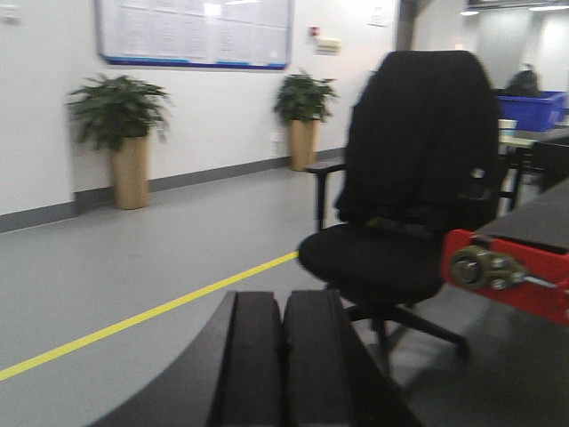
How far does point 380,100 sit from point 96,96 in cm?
221.7

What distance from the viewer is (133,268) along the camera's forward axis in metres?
2.304

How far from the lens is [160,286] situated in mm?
2127

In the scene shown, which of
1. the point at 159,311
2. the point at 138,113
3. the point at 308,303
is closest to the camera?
the point at 308,303

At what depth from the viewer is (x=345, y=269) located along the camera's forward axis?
52.83 inches

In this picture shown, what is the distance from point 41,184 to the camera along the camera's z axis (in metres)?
2.902

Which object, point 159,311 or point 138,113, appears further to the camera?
point 138,113

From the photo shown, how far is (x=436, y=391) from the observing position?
1472mm

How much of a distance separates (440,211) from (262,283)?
960mm

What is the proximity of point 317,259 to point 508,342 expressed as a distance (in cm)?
92.7

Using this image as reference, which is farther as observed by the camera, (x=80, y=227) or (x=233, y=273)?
(x=80, y=227)

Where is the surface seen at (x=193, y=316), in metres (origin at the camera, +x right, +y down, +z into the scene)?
(-0.363, 0.524, 1.879)

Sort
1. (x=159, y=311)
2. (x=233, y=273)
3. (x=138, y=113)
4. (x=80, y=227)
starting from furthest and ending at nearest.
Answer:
(x=138, y=113) > (x=80, y=227) > (x=233, y=273) > (x=159, y=311)

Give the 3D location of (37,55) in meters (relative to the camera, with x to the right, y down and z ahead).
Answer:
(-1.474, -0.852, 2.680)

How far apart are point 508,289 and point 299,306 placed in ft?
2.068

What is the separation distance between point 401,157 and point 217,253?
1.231m

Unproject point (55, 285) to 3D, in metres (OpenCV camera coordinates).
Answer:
(-1.077, 0.440, 2.119)

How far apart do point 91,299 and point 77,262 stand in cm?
43.9

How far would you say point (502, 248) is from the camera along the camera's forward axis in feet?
2.150

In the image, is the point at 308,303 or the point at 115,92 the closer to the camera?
the point at 308,303

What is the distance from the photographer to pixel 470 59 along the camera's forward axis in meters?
1.608

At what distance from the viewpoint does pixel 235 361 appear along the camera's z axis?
3.48 inches

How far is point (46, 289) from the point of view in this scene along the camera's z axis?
2079mm
